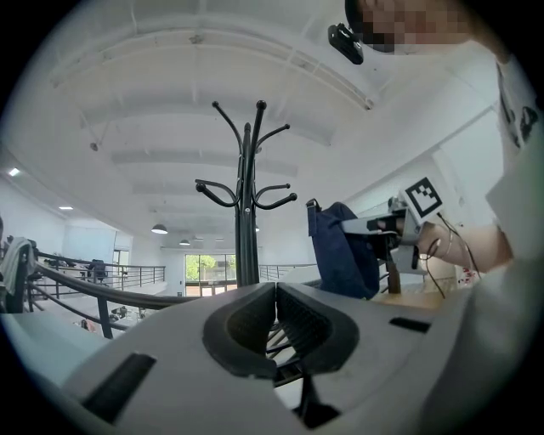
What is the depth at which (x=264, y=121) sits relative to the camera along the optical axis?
228.4cm

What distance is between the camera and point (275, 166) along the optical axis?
142.87 inches

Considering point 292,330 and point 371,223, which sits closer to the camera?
point 292,330

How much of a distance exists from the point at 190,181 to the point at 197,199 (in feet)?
2.78

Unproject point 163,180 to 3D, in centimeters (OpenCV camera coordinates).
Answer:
(-342.4, -113.4, 322.6)

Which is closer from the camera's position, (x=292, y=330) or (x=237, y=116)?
(x=292, y=330)

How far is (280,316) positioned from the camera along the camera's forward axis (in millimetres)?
95

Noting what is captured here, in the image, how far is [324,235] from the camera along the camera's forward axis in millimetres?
232

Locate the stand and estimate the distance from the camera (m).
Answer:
(247, 194), 0.376 m

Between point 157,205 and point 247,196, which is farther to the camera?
point 157,205

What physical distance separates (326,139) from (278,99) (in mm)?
1480

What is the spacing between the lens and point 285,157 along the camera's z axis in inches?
130.85

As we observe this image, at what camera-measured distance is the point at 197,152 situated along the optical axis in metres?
2.81

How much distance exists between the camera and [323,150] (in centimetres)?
307.4

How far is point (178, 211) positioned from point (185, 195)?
100.8 cm

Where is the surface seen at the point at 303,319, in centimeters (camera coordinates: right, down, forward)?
(1.9, 6.6, 6.8)

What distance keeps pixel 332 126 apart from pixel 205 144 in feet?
9.75

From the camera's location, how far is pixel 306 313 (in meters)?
0.07
